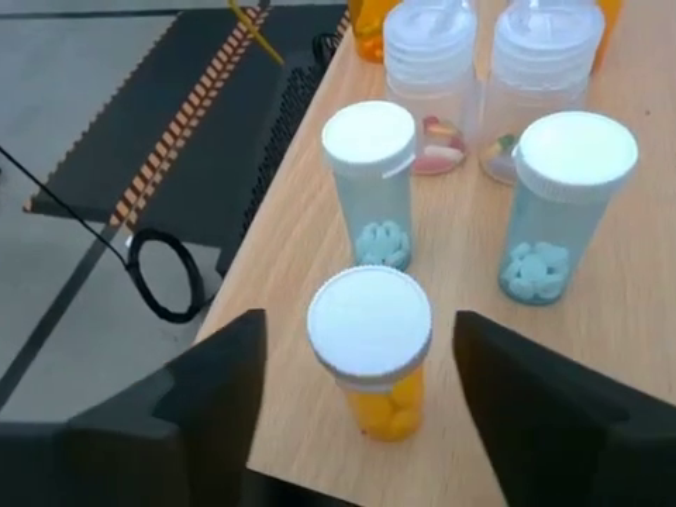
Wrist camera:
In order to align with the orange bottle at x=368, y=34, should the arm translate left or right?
The orange bottle at x=368, y=34? right.
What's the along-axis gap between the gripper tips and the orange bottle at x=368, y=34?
Looks like 170 mm.
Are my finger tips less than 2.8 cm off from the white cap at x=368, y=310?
Yes
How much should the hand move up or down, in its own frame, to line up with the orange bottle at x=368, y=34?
Shift 85 mm up.
